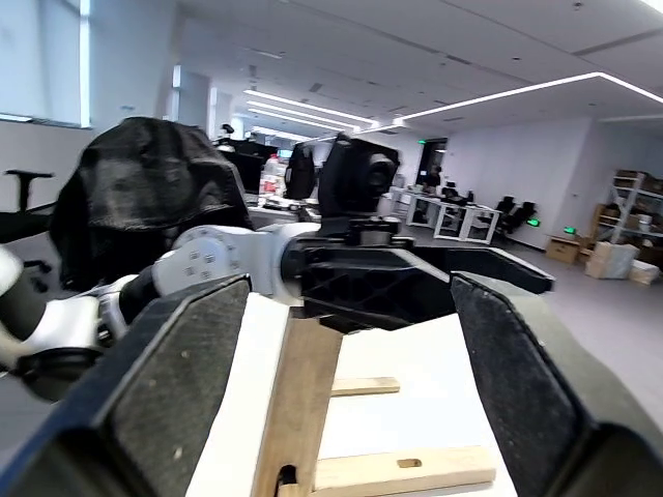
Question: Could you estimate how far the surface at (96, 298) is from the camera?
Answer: 26.8 centimeters

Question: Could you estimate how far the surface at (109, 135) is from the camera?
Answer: 94.6 centimeters

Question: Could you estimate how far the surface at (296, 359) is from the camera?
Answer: 21.1 centimeters

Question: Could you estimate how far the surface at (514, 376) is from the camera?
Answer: 6.5 centimeters

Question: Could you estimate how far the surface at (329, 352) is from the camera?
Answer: 21.1 centimeters

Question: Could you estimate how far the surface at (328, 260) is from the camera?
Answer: 14.6 centimeters

